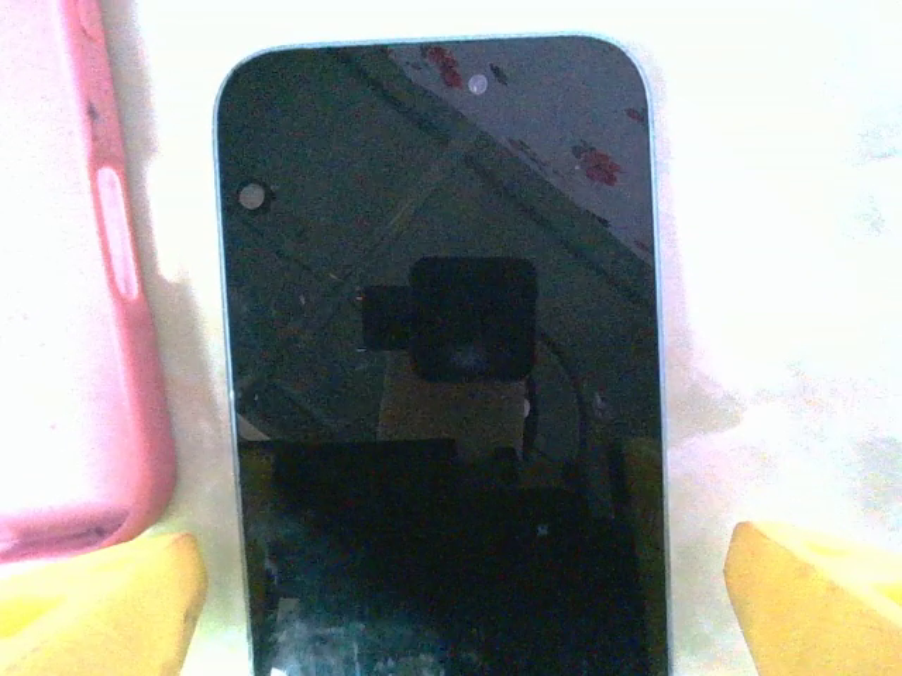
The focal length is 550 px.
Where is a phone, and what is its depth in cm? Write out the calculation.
Pixel: (437, 217)
Endpoints: (231, 370), (658, 352)
Span in pixels = sqrt((658 - 231)**2 + (370 - 352)**2) = 427 px
Actual span ~ 7.5 cm
Distance from the camera = focal length * actual span / span in pixels = 550 * 7.5 / 427 = 9.7 cm
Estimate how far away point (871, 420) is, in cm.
10.3
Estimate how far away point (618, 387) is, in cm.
9.5
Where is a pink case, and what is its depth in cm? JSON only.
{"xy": [86, 454], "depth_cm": 9.6}
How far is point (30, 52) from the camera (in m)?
0.10
